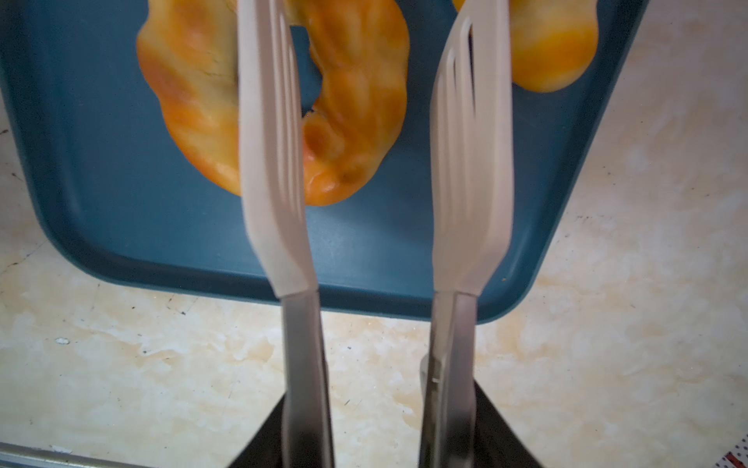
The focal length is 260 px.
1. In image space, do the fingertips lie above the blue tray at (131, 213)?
No
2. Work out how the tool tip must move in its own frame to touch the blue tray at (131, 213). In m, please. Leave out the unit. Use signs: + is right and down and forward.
[-0.132, -0.031, 0.069]
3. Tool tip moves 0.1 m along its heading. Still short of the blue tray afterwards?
No
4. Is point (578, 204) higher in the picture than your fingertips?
Yes
